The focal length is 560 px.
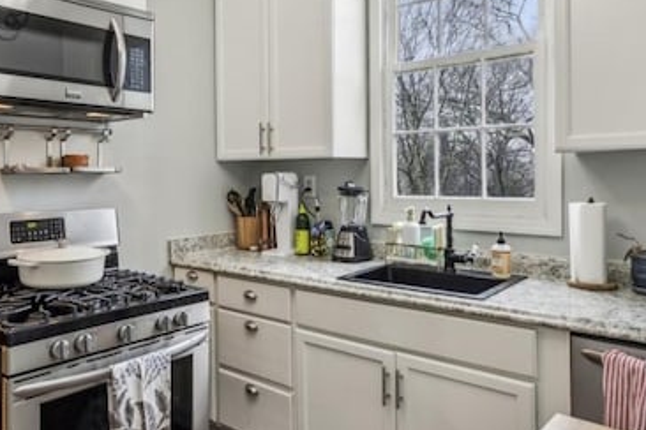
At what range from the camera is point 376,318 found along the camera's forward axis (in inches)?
87.2

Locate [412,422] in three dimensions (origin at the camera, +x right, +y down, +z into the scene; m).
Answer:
(0.30, 0.74, 2.18)

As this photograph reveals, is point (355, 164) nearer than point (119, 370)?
No

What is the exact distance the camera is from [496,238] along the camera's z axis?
8.59 feet

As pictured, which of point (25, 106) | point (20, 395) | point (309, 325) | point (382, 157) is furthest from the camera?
point (382, 157)

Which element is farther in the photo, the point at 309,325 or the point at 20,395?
the point at 309,325

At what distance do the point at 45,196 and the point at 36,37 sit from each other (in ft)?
2.44

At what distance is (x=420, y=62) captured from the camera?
2797 mm

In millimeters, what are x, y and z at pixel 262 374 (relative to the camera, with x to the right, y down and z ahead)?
(-283, 704, 2561)

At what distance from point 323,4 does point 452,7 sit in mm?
608

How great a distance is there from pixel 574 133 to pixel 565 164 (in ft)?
1.10

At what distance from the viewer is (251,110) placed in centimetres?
296

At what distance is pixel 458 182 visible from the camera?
9.12ft

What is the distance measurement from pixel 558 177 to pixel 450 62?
709 millimetres

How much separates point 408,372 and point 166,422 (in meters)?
0.88

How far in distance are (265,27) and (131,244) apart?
1308 millimetres

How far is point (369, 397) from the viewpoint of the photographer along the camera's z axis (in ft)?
7.45

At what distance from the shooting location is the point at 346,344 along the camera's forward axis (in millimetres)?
2297

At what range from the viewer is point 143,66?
2.25 metres

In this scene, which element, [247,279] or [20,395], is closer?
[20,395]

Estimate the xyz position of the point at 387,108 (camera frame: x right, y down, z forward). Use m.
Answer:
(0.31, -0.54, 2.89)

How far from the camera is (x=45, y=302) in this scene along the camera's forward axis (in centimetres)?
184

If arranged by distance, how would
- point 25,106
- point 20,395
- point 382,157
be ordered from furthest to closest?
point 382,157
point 25,106
point 20,395
